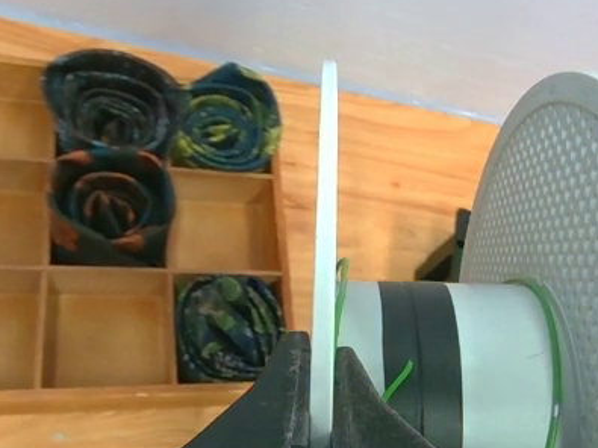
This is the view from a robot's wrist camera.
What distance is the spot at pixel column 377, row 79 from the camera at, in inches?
25.7
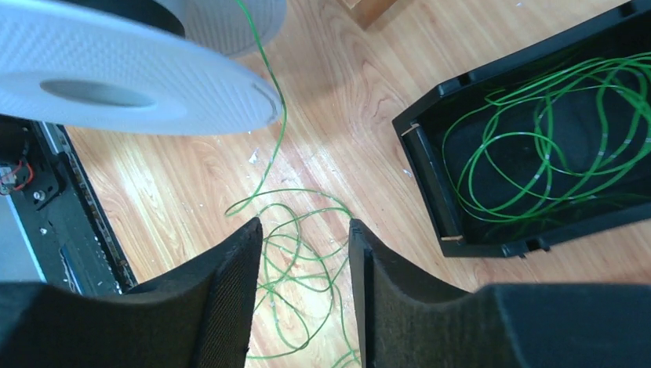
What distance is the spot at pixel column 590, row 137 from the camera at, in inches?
10.2
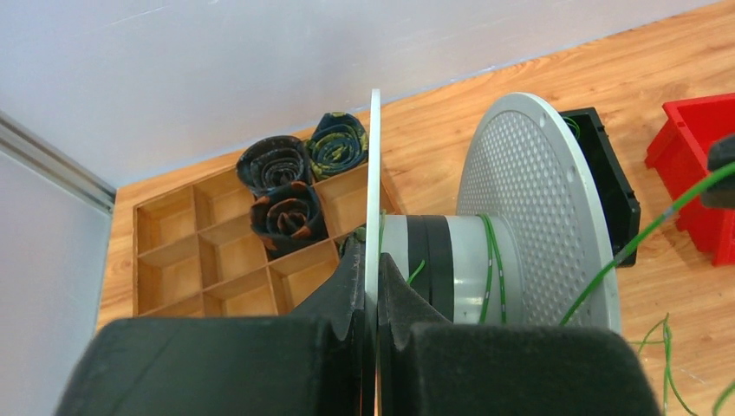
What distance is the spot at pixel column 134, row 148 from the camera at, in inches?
22.5
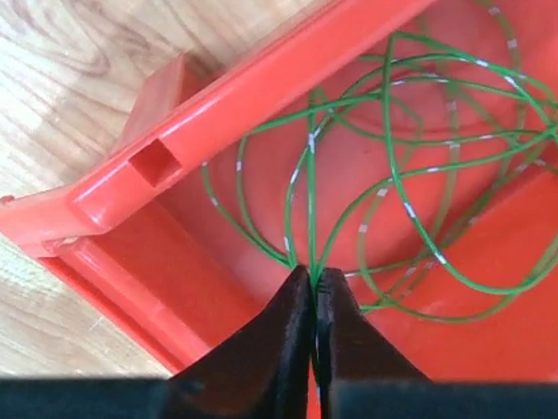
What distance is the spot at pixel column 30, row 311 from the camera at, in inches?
8.0
